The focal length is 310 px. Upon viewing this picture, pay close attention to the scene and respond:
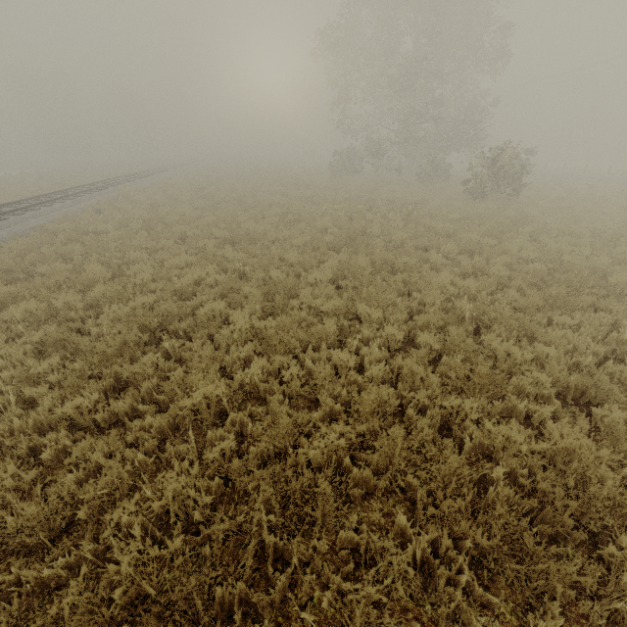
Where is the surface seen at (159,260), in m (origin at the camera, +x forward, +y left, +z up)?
(9.91, 4.88, 1.69)

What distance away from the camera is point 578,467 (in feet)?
11.3

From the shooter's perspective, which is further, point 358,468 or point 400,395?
point 400,395

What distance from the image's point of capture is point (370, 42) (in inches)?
1085

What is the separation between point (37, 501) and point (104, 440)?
1032 mm

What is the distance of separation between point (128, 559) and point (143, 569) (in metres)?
0.35

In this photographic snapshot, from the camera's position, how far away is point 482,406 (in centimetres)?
440

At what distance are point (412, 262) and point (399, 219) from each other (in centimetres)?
470

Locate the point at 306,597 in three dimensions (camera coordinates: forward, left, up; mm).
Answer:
(2779, 65, -2514)

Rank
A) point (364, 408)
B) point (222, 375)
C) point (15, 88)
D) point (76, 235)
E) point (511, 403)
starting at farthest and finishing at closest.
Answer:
point (15, 88)
point (76, 235)
point (222, 375)
point (511, 403)
point (364, 408)

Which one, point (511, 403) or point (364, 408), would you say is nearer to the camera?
point (364, 408)

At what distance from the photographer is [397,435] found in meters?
3.79

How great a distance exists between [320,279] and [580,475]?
665cm

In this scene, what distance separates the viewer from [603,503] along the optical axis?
307 cm

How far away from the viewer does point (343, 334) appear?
653cm

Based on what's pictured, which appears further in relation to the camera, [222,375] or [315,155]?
[315,155]

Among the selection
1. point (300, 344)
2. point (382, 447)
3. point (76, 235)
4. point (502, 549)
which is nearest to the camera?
point (502, 549)

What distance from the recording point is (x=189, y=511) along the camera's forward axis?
3242 millimetres

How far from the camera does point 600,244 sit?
402 inches

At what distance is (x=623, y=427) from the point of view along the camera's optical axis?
3.84m

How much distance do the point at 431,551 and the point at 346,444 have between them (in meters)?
1.30

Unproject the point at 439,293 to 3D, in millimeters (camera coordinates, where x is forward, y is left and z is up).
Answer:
(7109, -2855, 455)

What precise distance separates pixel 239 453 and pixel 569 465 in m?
3.83
